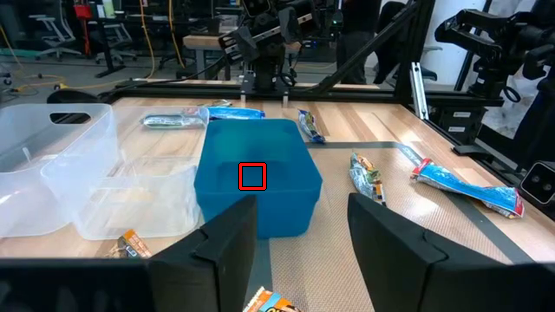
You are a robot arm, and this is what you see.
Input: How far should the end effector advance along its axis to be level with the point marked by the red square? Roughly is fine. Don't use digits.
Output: Two hundred eighty-four millimetres.
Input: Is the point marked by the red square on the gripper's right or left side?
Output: Left.
